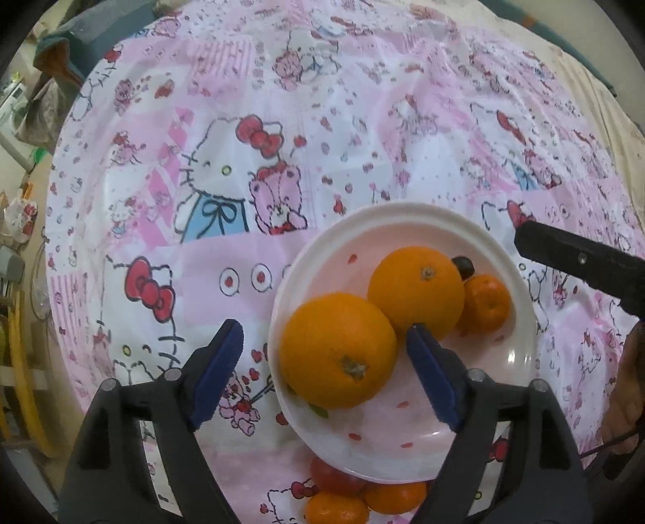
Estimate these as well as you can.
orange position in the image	x=338, y=350
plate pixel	x=403, y=214
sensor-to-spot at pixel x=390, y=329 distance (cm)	11.8
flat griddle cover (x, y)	Can't see any flat griddle cover
